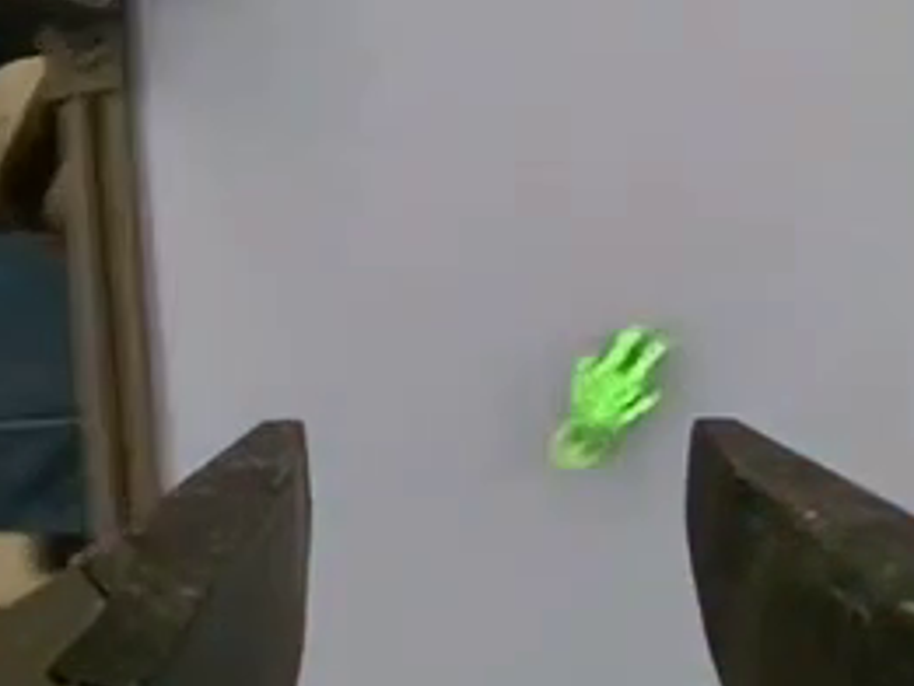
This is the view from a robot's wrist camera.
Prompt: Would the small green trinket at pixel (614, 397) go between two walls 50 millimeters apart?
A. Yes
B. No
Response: A. Yes

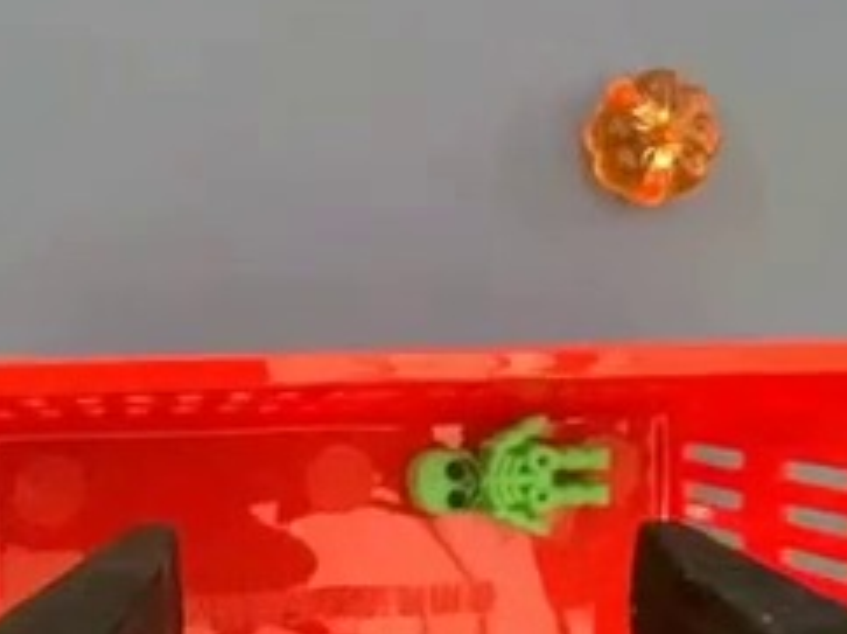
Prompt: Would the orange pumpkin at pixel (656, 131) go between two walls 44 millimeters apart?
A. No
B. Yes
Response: B. Yes

